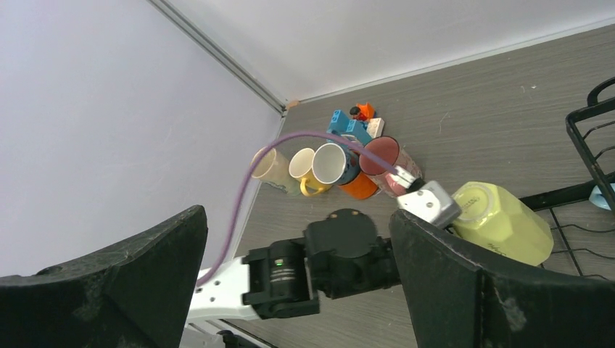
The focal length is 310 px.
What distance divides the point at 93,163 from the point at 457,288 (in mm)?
857

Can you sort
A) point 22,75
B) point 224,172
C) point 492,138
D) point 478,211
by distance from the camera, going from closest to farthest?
point 478,211 < point 492,138 < point 22,75 < point 224,172

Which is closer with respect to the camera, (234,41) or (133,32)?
(133,32)

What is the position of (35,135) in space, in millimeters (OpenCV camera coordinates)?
(-578, -90, 668)

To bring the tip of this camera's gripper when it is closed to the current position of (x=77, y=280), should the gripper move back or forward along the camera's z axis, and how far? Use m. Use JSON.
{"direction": "back", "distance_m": 0.084}

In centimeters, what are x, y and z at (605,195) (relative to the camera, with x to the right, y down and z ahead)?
(24.8, 1.4, 25.5)

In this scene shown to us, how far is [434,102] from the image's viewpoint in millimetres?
714

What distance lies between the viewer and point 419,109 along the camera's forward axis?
0.732m

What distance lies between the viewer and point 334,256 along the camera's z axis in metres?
0.291

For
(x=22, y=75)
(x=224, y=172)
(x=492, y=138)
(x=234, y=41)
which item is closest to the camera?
(x=492, y=138)

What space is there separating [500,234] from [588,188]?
0.616 ft

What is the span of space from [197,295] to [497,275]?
13.49 inches

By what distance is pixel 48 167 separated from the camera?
2.244 ft

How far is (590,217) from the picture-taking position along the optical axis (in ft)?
1.411

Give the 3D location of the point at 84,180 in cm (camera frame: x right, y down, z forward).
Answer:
(-51.5, 0.7, 73.0)

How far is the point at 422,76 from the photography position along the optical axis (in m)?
0.771

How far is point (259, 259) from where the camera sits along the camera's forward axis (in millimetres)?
363

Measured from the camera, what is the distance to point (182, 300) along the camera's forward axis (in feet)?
0.393

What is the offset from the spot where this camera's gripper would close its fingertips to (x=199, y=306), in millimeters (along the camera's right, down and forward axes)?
(-111, 123, 194)

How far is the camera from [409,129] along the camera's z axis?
724mm

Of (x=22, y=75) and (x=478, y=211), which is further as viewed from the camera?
(x=22, y=75)

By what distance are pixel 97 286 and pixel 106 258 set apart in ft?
0.054

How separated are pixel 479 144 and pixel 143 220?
0.814 metres

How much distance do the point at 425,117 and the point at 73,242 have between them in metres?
0.854

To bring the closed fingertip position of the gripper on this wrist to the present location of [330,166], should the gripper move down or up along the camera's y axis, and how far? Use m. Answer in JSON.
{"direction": "up", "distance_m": 0.042}

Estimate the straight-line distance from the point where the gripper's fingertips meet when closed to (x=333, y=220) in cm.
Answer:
16.9
